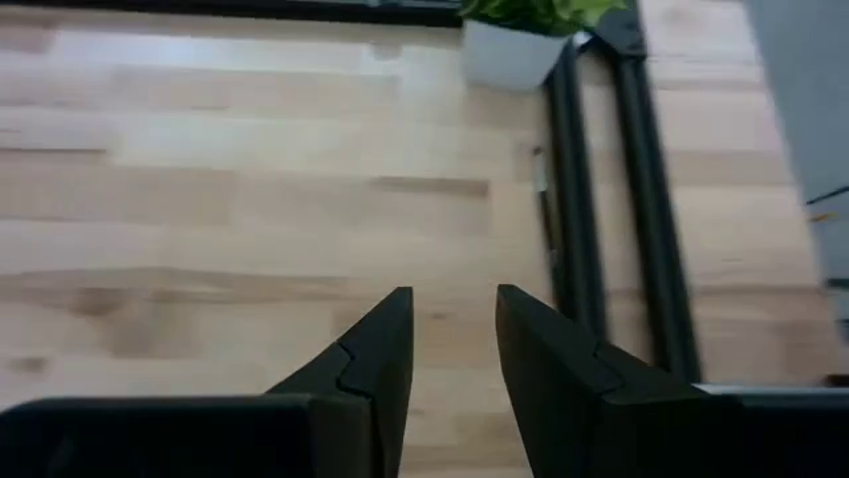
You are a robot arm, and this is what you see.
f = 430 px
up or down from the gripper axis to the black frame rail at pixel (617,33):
up
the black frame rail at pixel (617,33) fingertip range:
12.5 inches
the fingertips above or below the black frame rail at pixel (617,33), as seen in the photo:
below
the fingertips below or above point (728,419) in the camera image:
above
